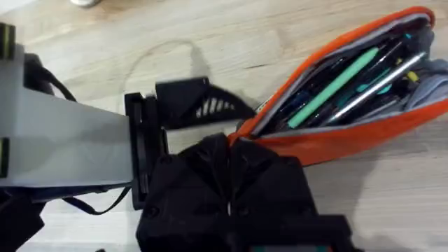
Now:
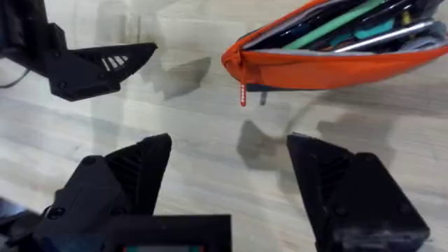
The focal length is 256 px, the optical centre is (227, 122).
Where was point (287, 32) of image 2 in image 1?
[288, 104]
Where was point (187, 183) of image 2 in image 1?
out of view
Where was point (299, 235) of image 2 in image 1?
out of view
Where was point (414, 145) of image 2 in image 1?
out of view
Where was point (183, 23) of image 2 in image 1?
hidden
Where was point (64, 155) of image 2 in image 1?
out of view
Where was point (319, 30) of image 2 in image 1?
[321, 95]
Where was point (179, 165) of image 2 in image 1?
out of view
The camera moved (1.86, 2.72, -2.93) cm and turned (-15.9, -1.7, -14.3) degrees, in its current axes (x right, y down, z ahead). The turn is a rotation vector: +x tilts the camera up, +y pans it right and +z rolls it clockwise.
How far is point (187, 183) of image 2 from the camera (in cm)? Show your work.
In image 1: out of view, so can't triangulate
Depth ≈ 40.4 cm
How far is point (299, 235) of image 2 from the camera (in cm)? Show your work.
In image 1: out of view, so can't triangulate
Depth ≈ 34.9 cm
